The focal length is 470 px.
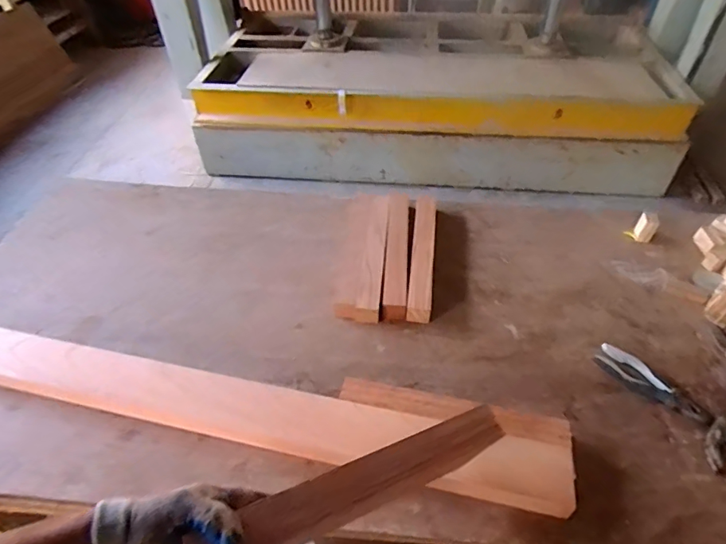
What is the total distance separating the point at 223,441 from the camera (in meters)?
0.808

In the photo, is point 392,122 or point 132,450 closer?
point 132,450

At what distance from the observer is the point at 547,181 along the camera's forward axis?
246.6cm

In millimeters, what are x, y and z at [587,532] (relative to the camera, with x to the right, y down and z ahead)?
(333, 385, 694)

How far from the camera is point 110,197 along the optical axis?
133.3cm

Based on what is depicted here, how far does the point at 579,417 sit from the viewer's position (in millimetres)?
829

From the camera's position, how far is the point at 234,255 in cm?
116.4

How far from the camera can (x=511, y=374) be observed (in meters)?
0.891

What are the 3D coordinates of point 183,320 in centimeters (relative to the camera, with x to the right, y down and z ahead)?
(-39.2, 10.6, 102.0)

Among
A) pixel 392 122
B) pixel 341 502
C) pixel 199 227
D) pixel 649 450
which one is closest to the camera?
pixel 341 502

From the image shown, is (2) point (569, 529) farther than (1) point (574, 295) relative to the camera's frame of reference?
No

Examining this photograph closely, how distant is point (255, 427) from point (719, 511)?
0.736 m

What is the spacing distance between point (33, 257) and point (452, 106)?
6.147 feet

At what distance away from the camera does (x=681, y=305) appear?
3.267 feet

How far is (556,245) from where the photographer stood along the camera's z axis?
3.665 ft

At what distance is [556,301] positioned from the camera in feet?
3.255

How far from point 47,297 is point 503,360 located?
3.275 ft

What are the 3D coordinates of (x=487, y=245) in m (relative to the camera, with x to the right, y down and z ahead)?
(0.304, -0.066, 1.132)

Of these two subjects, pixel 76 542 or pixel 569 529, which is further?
pixel 569 529

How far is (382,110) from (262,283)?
160.2cm

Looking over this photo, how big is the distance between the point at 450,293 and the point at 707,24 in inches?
81.59

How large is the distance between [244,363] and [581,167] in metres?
2.121

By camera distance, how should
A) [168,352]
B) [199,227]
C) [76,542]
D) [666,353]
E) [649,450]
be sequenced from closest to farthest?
[76,542], [649,450], [666,353], [168,352], [199,227]
